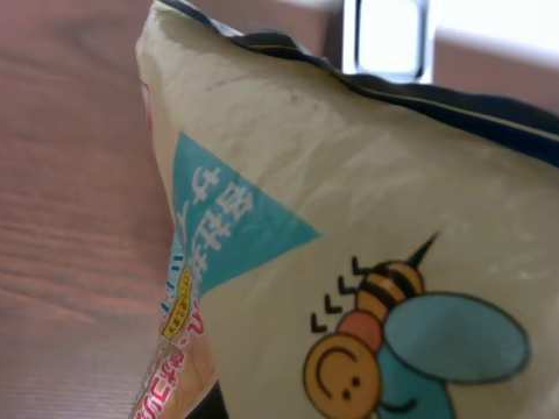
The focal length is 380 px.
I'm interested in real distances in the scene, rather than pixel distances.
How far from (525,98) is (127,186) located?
47.0cm

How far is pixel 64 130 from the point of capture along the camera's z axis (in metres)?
0.321

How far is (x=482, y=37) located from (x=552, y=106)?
4.90 inches

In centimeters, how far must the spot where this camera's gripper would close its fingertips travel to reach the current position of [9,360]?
27.5

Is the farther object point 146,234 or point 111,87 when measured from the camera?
point 111,87

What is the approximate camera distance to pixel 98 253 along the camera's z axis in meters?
0.305

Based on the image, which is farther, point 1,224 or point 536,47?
point 536,47

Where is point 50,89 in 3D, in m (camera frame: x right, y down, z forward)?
(-0.199, -0.105, 0.326)

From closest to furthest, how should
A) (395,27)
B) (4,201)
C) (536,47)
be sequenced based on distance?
(4,201)
(395,27)
(536,47)

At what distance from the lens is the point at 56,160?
0.313 m

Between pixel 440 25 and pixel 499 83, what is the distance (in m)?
0.100

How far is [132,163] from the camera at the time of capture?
32.8 centimetres

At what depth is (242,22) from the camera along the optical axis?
1.272 feet

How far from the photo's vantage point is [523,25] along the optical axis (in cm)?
43.8

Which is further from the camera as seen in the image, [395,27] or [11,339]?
[395,27]

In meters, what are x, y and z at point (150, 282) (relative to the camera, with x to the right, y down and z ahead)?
(-0.105, 0.060, 0.309)

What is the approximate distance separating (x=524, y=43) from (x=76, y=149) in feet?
1.720

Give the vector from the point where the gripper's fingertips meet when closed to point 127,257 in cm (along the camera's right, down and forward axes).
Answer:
(-12.3, 0.6, 21.4)

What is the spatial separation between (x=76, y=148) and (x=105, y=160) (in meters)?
0.026

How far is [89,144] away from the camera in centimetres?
32.3

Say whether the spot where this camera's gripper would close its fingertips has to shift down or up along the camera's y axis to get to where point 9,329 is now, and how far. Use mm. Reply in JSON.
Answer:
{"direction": "down", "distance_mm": 55}

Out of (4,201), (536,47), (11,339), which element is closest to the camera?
(11,339)

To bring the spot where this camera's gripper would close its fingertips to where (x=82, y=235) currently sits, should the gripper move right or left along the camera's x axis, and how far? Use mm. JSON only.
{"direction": "left", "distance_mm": 159}

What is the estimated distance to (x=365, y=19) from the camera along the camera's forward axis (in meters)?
0.328

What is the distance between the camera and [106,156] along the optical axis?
12.75 inches

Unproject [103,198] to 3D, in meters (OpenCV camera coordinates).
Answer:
(-0.147, -0.009, 0.315)

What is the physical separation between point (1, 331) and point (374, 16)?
39.2cm
